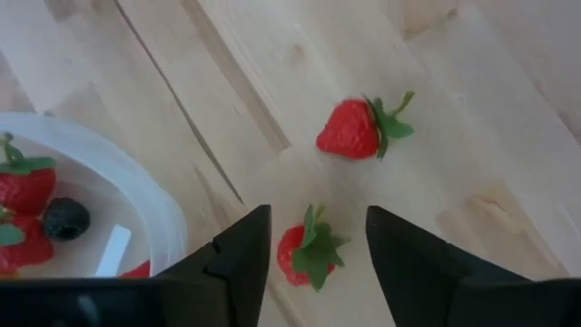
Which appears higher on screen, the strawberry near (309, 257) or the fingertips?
In the photo, the fingertips appear higher than the strawberry near (309, 257).
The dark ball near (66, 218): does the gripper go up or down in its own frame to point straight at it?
It's down.
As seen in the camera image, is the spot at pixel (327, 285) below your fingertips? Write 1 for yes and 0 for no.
1.
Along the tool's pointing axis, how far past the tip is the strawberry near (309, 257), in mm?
The strawberry near (309, 257) is 21 mm ahead.
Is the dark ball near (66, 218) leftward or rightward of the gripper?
Left, that's it.
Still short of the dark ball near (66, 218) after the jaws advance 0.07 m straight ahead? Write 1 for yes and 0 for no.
0
